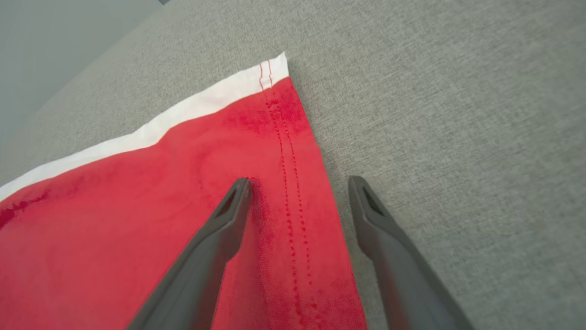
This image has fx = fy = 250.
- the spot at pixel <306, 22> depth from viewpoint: 152 millimetres
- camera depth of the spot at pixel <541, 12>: 104 millimetres
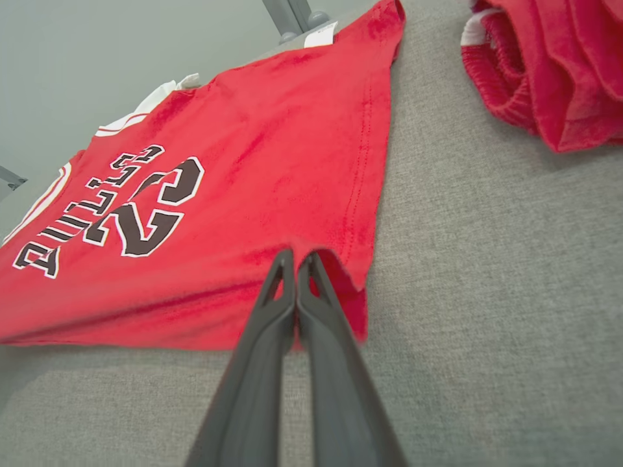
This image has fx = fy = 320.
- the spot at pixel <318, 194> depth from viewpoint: 181 millimetres
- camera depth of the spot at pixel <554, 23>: 128 millimetres
